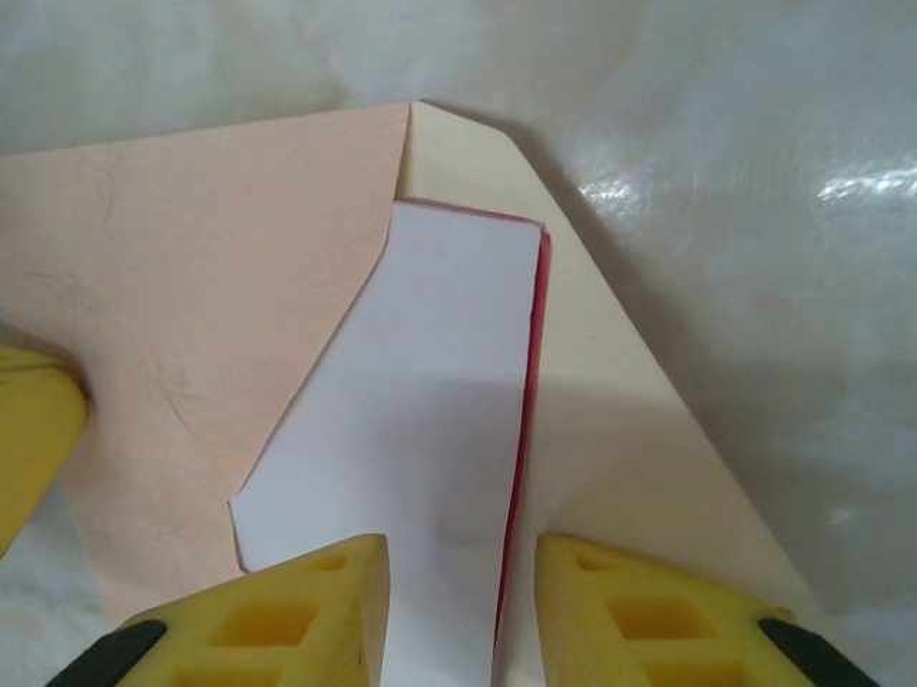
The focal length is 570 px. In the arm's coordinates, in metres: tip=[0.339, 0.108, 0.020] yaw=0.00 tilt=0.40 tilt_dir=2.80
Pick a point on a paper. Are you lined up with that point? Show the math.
Paper: at (396, 444)
Spot straight below the gripper: (483, 526)
Gap right in the image ≈ -0.017 m
Gap up in the image ≈ 0.013 m
Image right, in the arm's axes = (cos(yaw), sin(yaw)) = (cos(0.00), sin(0.00)) = (1.000, 0.000)
Image up, in the arm's axes = (-sin(yaw), cos(yaw)) = (0.000, 1.000)
Move = gap right × image right + gap up × image up = -0.017 × (1.000, 0.000) + 0.013 × (0.000, 1.000) = (-0.017, 0.013) m
New position = tip + move = (0.339, 0.108) + (-0.017, 0.013) = (0.322, 0.121) m
Distance to move = √((-0.017)² + 0.013²) = 0.021 m
Lined up (within 0.02 m)? 0.021 ≥ 0.02, so no
